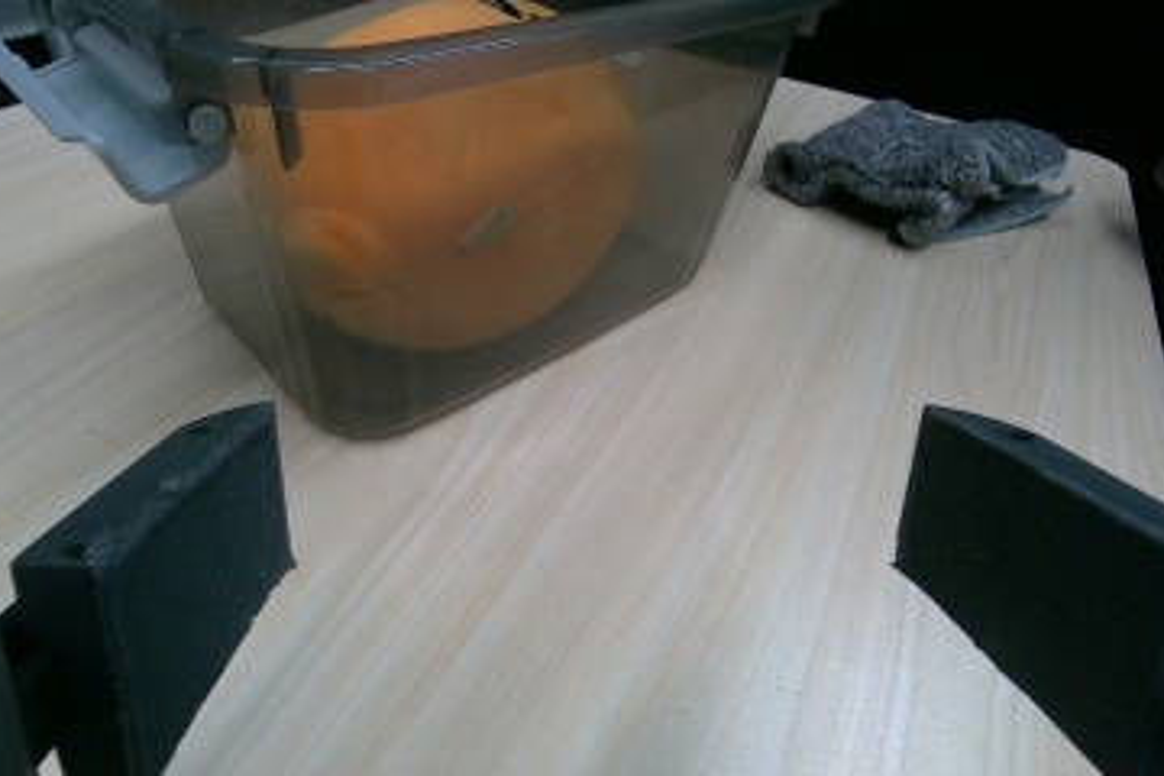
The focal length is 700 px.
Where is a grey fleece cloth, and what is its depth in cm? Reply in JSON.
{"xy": [952, 172], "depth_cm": 34.1}
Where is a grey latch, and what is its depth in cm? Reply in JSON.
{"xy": [98, 95], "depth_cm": 17.9}
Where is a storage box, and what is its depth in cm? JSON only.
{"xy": [441, 169], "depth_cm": 17.6}
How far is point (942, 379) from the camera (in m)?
0.285
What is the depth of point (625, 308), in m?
0.289
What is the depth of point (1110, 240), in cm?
38.6
